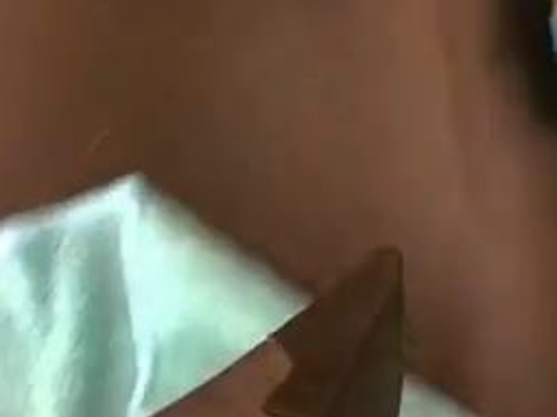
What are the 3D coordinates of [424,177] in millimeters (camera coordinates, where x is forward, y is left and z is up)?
(256, -54, 11)

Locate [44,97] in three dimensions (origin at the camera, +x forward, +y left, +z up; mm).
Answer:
(286, 85, 42)

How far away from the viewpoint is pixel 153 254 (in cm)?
24.8

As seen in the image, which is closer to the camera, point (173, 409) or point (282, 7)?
point (173, 409)

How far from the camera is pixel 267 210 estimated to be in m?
0.27

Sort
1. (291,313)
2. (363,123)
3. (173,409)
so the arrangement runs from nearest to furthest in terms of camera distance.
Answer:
(173,409)
(291,313)
(363,123)

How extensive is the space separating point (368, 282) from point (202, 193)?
0.601ft

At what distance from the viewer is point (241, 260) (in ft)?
0.81

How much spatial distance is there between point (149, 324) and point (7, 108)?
10.4cm

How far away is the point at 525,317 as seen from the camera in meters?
0.24

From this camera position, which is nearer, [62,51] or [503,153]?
[503,153]

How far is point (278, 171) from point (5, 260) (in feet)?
0.32

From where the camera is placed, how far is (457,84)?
0.26 meters

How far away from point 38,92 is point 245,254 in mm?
101

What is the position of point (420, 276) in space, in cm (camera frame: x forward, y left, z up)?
(25.1, -5.1, -2.4)

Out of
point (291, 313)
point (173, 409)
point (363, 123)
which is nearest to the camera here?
point (173, 409)

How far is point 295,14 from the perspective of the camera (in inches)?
10.76

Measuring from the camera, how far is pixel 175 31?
0.922ft

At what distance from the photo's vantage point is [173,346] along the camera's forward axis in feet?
0.79

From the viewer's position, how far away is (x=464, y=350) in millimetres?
245

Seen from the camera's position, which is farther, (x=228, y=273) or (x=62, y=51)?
(x=62, y=51)

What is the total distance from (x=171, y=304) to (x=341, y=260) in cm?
5.9

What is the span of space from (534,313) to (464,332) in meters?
0.03
